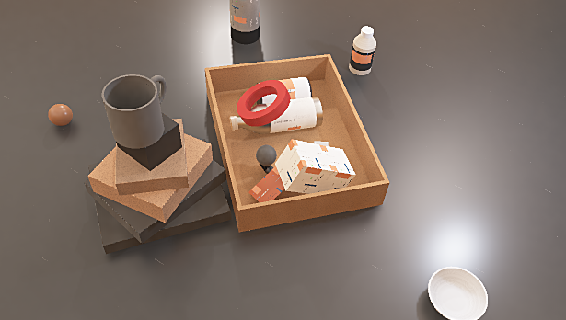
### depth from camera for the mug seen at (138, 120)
Around 0.834 m.

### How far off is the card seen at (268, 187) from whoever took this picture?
The card seen at (268, 187) sits about 1.064 m away.

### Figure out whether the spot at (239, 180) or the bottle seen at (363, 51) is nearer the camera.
The spot at (239, 180) is closest.

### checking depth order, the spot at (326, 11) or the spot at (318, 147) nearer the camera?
It's the spot at (318, 147).

